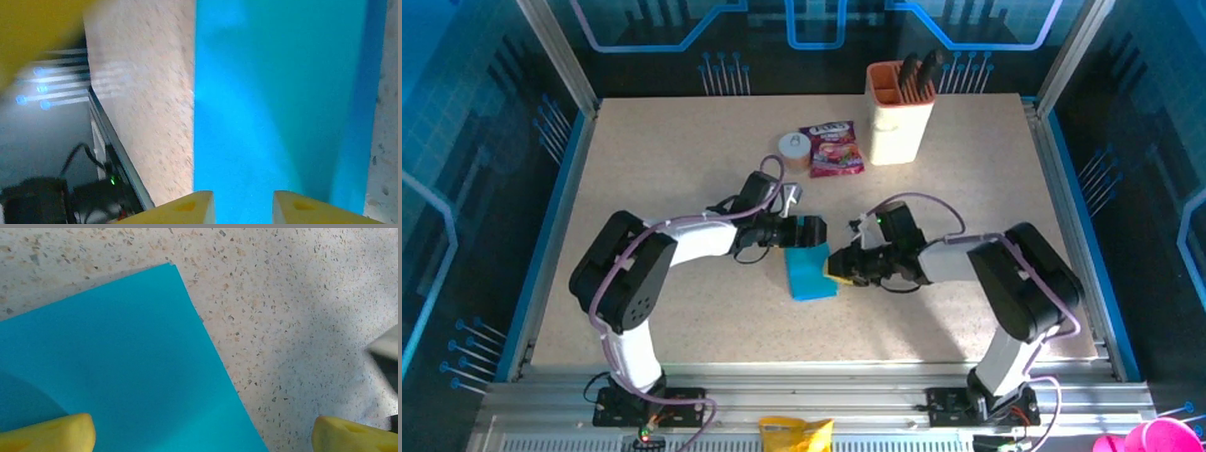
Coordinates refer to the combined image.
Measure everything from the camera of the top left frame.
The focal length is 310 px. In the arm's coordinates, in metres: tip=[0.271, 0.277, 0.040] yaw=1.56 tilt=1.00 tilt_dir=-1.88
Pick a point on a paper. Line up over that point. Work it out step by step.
Paper: pixel (284, 58)
Going straight down, the gripper lands at: (308, 180)
Gap right in the image ≈ -0.014 m
Gap up in the image ≈ 0.041 m
Image right, in the arm's axes = (cos(yaw), sin(yaw)) = (cos(1.56), sin(1.56)) = (0.011, 1.000)
Image up, in the arm's axes = (-sin(yaw), cos(yaw)) = (-1.000, 0.011)
Move = gap right · image right + gap up · image up = -0.014 · (0.011, 1.000) + 0.041 · (-1.000, 0.011) = (-0.041, -0.014) m
New position = tip + move = (0.271, 0.277) + (-0.041, -0.014) = (0.230, 0.263) m
Distance to move = √((-0.041)² + (-0.014)²) = 0.043 m
Lined up before moving (within 0.02 m)? 0.043 ≥ 0.02, so no
